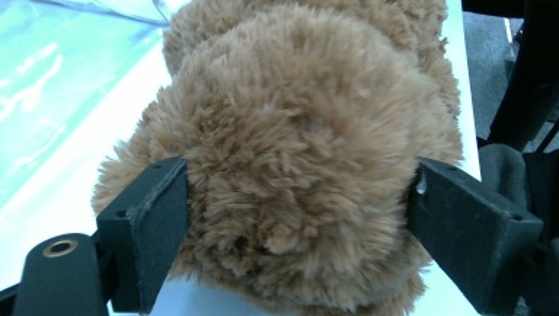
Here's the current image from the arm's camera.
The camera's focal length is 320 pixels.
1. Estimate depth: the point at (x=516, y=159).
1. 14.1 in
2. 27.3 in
1
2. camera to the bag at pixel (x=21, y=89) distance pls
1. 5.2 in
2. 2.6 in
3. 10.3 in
3
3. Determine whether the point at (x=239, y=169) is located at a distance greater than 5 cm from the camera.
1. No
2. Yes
2
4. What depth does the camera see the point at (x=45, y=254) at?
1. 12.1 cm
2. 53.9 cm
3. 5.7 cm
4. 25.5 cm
3
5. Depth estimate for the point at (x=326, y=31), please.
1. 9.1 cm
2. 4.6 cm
1
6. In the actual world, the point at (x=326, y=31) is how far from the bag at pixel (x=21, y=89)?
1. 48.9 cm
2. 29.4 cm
2
